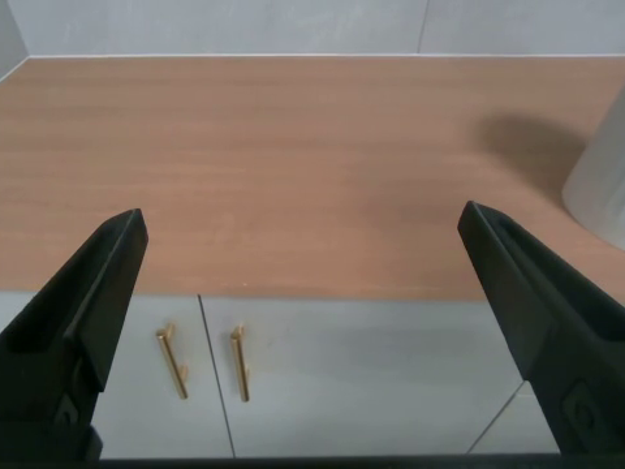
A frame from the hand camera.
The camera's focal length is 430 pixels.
### Checking: how far is the cabinet handles @ (171, 362) from my camera right now in centimeters? A rough figure will do.
The cabinet handles @ (171, 362) sit about 50 cm away.

### Camera-to-point at (357, 175) range in centimeters? A rough figure will do.
Roughly 56 cm.

### Is the point at (64, 48) more than 200 cm from where the picture was taken?
nope

### What's the range from the camera to the point at (31, 209) in centimeters? A rough figure will do.
It's 48 cm away.

### Distance of the point at (294, 248) from the lens in centimeters? A rough figure will do.
46 cm from the camera.

### Can you tell how far the point at (337, 373) is from the camera in centimeters? A rough figure will do.
Roughly 57 cm.

### Of the point at (567, 186) and the point at (559, 64), which is a longer way from the camera?
The point at (559, 64) is deeper.

### How far from the point at (357, 175) is the cabinet handles @ (171, 362) in centimeters? A rough figure will do.
~33 cm

